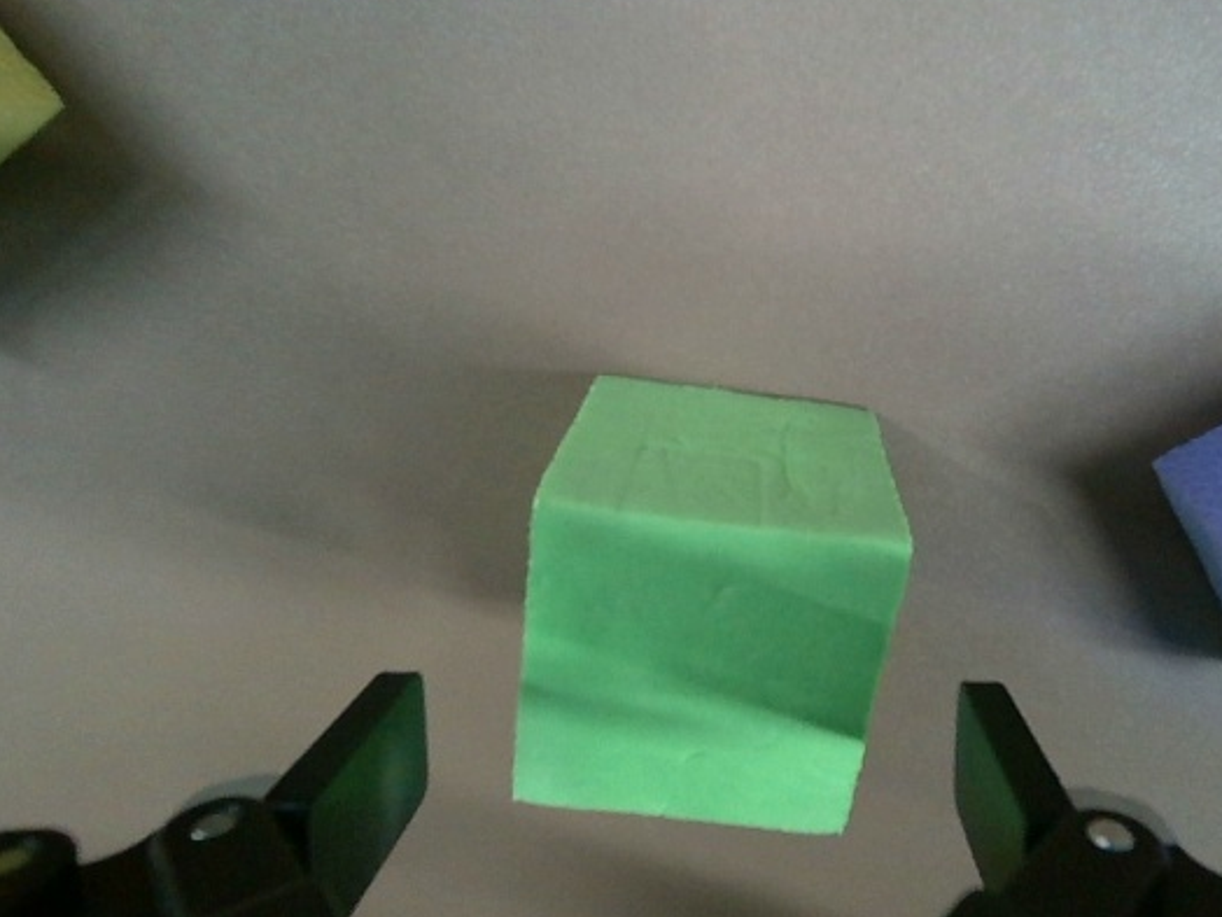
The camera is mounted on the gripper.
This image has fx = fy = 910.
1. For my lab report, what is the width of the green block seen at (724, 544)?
about 2.3 inches
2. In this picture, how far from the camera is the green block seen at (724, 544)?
about 5.5 inches
